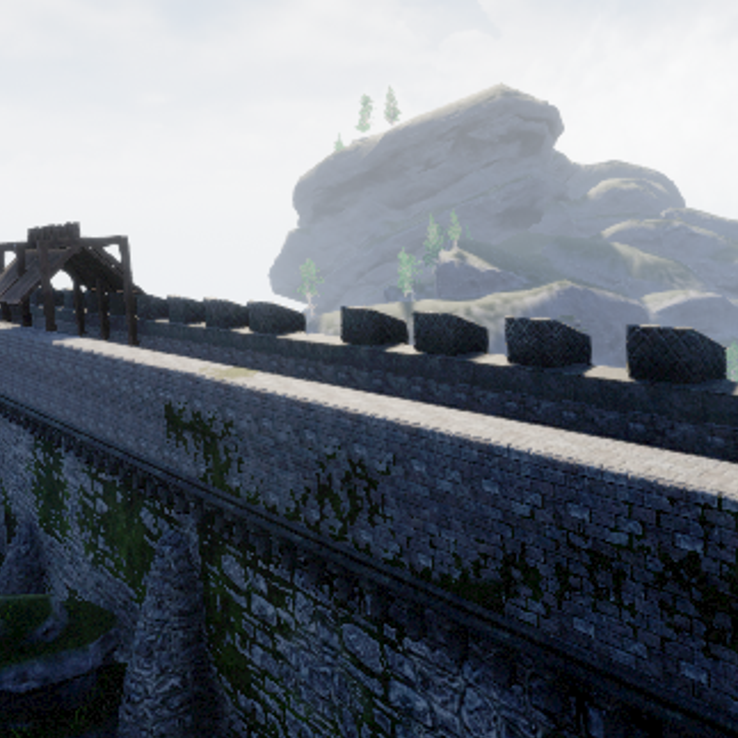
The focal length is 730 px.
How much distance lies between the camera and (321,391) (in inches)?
559

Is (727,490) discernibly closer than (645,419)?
Yes

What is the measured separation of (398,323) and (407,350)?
5.80ft

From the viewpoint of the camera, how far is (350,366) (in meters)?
19.5

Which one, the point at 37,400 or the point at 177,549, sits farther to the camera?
the point at 37,400

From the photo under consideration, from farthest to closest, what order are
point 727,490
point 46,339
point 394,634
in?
1. point 46,339
2. point 394,634
3. point 727,490

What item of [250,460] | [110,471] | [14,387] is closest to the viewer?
[250,460]

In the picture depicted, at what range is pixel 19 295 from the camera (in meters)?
28.7

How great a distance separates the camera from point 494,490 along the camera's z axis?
33.3ft

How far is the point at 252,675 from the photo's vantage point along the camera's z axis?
18.5m

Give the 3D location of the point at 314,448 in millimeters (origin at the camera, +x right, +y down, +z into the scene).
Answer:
(-881, 1371, 13728)

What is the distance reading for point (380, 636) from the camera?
1393 cm

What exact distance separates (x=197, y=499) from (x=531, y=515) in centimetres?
1115

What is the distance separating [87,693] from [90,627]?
1884 mm

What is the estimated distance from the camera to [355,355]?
1921cm

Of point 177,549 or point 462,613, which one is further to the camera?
point 177,549

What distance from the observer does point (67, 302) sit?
1508 inches

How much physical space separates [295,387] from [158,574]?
8.30 m

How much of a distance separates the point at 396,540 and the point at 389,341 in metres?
7.98

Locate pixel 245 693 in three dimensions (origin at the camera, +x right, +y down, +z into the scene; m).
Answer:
(-2.71, 7.54, 18.93)

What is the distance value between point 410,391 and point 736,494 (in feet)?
35.3

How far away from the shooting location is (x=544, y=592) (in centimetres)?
971

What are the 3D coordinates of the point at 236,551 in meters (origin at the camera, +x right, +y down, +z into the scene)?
(-2.88, 4.10, 18.15)
